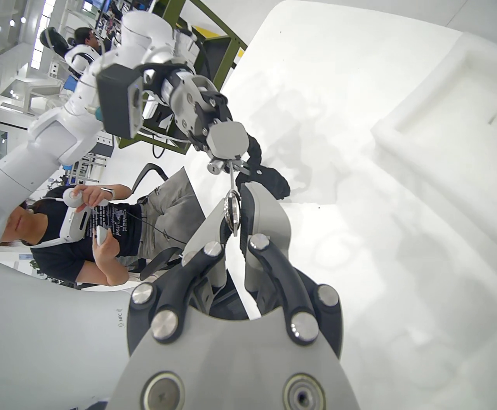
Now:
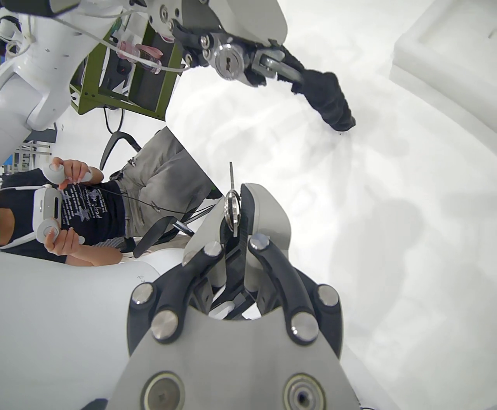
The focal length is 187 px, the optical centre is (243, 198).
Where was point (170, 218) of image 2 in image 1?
[176, 249]
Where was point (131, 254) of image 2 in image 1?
[138, 275]
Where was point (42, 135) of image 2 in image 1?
[100, 149]
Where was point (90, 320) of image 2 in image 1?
[64, 340]
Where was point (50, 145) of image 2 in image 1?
[106, 158]
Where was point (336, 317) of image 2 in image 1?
on the gripper
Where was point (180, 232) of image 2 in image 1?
hidden
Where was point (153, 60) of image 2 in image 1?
hidden
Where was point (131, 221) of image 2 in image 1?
[144, 244]
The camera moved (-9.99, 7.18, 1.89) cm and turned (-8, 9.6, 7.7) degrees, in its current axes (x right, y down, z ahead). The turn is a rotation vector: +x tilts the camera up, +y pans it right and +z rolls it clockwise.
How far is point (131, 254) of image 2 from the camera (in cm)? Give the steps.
In image 1: (138, 275)
Lens distortion: small
Without the rotation = (138, 275) rotated by (8, -9.6, -7.7) degrees = (110, 269)
Disparity in x = 110 - 131 = -21 px
Pixels from centre = 110 - 243 = -133 px
Depth = (focal length × move right - pixels from centre × move ahead) / disparity = (187 × (-9.99) - (-133) × 1.89) / (-21) = (-1868.13 - (-251.37)) / (-21) = -1616.76 / (-21) = 77.0 cm
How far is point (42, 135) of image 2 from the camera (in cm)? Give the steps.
In image 1: (100, 149)
Lens distortion: too large to triangulate
Depth by eye ≈ 286.5 cm
